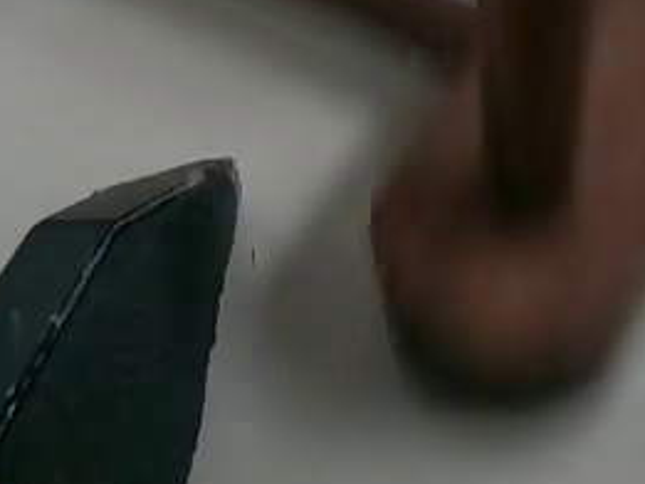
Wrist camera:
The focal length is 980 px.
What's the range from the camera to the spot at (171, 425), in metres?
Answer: 0.087 metres
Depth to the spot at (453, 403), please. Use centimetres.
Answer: 9.5 centimetres
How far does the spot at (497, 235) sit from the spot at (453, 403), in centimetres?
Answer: 1.7 centimetres
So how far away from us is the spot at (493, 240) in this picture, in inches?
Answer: 3.6 inches
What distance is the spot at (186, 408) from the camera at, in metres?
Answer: 0.090 metres
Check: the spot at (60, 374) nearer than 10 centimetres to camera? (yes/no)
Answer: yes
